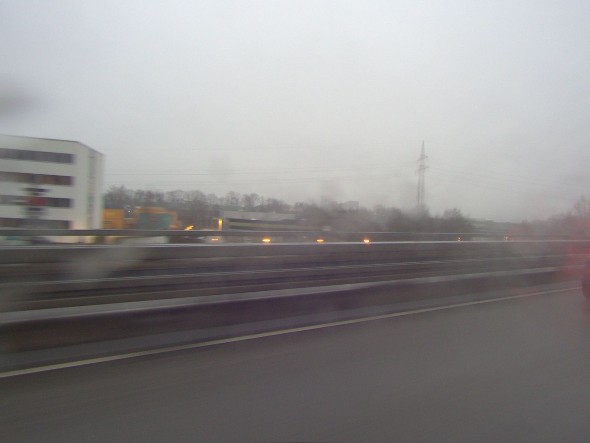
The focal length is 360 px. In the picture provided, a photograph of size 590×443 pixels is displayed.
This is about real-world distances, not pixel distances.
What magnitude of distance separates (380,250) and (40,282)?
5.86 m

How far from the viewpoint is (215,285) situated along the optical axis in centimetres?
560

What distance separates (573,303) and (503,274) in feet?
11.3

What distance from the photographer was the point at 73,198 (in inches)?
2249

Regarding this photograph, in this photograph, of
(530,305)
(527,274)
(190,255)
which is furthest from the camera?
(527,274)

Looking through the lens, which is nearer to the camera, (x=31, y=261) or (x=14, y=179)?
(x=31, y=261)

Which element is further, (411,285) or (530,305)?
(411,285)

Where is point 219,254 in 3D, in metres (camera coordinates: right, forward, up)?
(-1.21, 5.81, -0.51)

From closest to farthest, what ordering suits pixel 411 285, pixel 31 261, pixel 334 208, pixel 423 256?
pixel 31 261
pixel 411 285
pixel 423 256
pixel 334 208

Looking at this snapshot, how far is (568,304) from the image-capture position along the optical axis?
261 inches

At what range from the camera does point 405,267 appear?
7.69m

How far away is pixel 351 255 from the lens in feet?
25.7

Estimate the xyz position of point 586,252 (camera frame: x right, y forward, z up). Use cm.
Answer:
(522, 639, -53)

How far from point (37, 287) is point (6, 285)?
31 centimetres

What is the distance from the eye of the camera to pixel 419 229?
1879cm

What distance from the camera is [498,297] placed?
298 inches

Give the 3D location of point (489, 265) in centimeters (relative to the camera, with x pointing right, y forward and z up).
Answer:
(499, 918, -109)

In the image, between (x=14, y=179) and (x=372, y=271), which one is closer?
(x=372, y=271)

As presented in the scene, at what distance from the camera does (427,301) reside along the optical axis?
23.0ft

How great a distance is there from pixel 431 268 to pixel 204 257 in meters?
5.10

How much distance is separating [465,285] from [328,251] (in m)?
3.52

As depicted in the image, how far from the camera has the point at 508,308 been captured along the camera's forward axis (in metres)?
6.44

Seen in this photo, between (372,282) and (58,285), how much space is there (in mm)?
5785
